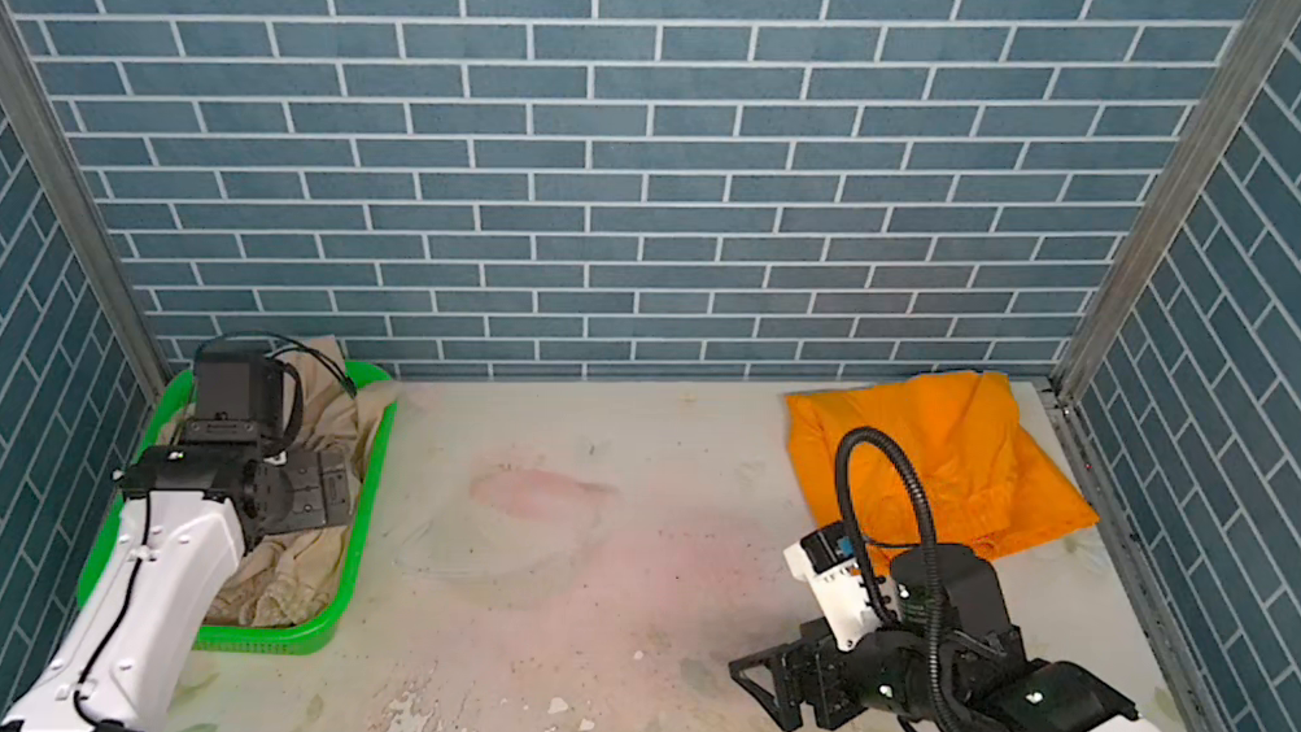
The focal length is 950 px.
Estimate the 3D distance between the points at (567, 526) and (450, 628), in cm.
18.1
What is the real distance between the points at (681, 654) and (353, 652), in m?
0.343
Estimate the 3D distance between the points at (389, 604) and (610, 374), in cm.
45.3
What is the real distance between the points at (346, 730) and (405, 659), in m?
0.092
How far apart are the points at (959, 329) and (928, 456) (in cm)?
20.5
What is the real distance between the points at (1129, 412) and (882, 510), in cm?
36.6
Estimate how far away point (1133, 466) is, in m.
1.162
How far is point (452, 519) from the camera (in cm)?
111.0
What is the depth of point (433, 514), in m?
1.110
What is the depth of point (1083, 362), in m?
1.246
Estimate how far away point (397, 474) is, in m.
1.155
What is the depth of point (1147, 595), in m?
1.104
